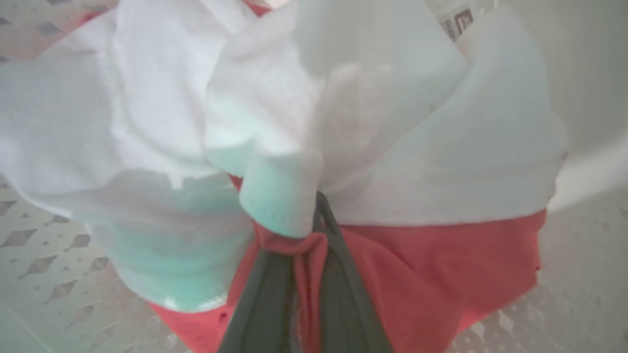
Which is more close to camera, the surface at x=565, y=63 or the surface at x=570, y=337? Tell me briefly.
The surface at x=565, y=63 is closer.
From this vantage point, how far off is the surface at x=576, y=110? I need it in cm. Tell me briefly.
Maybe 11.8 cm.
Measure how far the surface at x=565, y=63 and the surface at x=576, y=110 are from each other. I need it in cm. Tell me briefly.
Around 2.5 cm, point to point.
